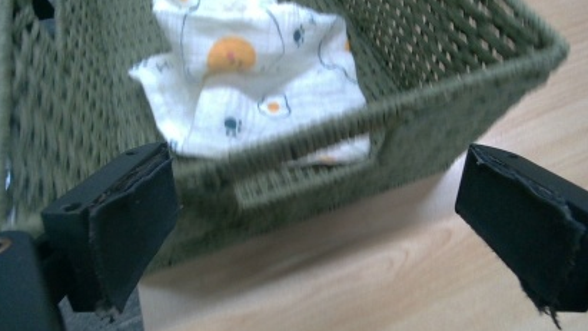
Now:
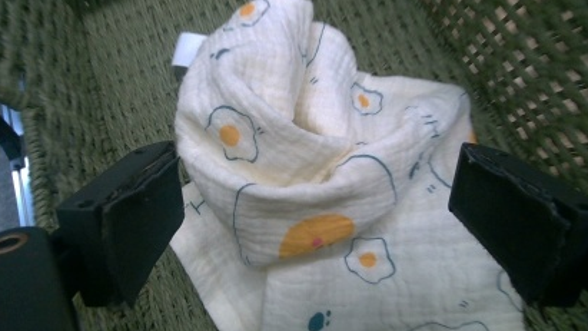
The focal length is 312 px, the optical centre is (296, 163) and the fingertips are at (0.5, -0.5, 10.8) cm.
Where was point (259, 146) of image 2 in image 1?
out of view
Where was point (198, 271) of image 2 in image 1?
[155, 101]
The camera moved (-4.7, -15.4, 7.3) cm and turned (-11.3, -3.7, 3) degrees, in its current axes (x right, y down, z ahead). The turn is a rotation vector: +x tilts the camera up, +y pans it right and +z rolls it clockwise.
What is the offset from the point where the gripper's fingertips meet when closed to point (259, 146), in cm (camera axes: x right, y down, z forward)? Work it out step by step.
Match in image 1: out of view, so can't triangulate
Depth by eye ≈ 14.7 cm
Right of the camera = (x - centre x) · depth / focal length = (259 - 296) · 14.7 / 312 = -1.7 cm
Down from the camera = (y - centre y) · depth / focal length = (146 - 163) · 14.7 / 312 = -0.8 cm
From the fingertips = (right, down, depth) - fingertips = (-1.7, -0.8, 14.7) - (0.5, -0.5, 10.8) = (-2.2, -0.3, 3.9) cm
Would the fingertips close on that exact spot? no
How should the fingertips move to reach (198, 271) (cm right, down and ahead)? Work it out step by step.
Match in image 1: (155, 101)
Lens distortion: small
Corrected for the turn = (155, 101) rotated by (11.3, 3.7, -3) degrees = (167, 44)
Parallax in y = 44 - 271 = -227 px
Pixels from centre = 44 - 163 = -119 px
Depth = (focal length · move down - pixels from centre · move ahead) / parallax = (312 · (-15.4) - (-119) · 7.3) / (-227) = (-4804.8 - (-868.7)) / (-227) = -3936.1 / (-227) = 17.3 cm
Right of the camera = (x - centre x) · depth / focal length = (198 - 296) · 17.3 / 312 = -5.4 cm
Down from the camera = (y - centre y) · depth / focal length = (271 - 163) · 17.3 / 312 = 6.0 cm
From the fingertips = (right, down, depth) - fingertips = (-5.4, 6.0, 17.3) - (0.5, -0.5, 10.8) = (-5.9, 6.5, 6.5) cm
Would the fingertips close on that exact spot? no
